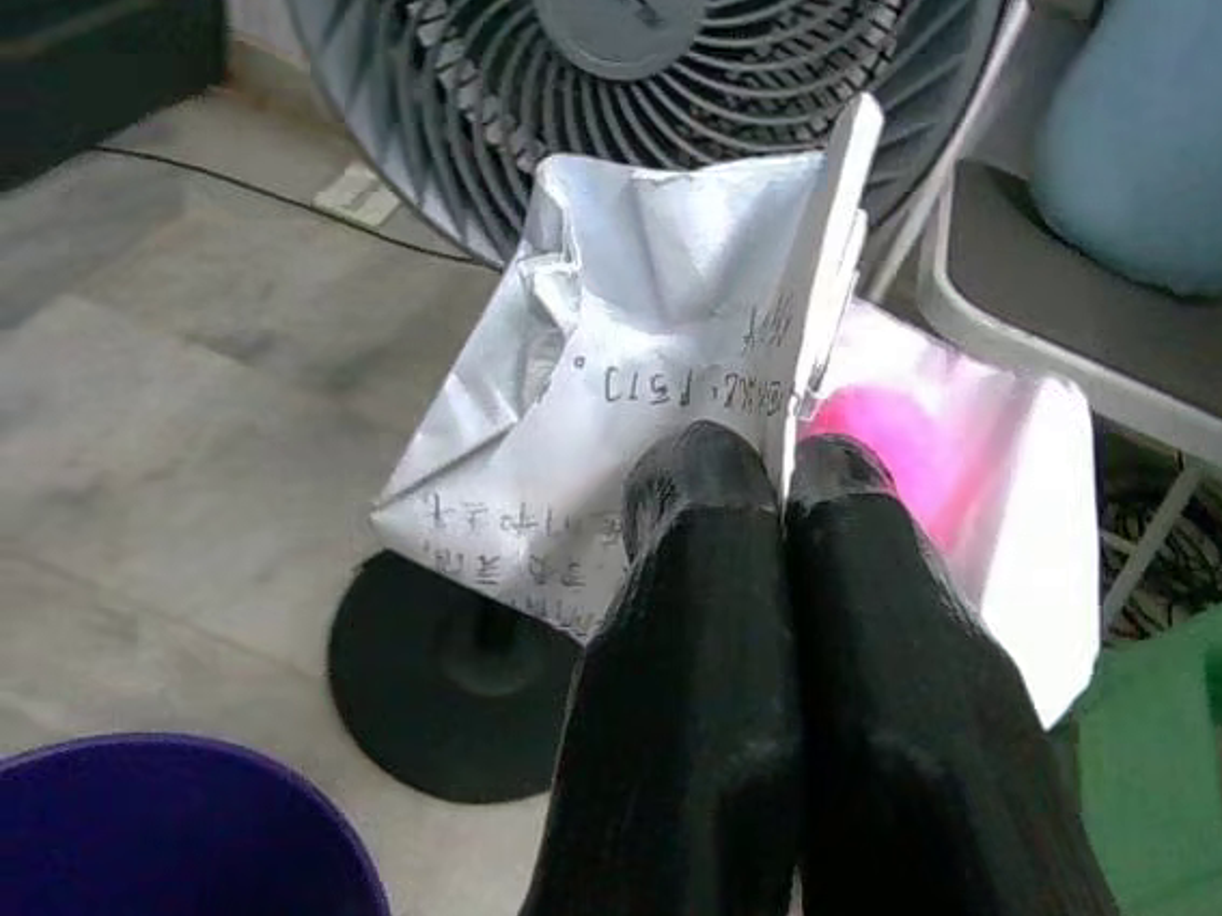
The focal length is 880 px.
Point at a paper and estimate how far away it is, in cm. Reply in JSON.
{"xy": [669, 298], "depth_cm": 13.0}
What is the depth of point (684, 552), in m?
0.07
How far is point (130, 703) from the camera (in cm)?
75.7
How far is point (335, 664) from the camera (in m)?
0.81
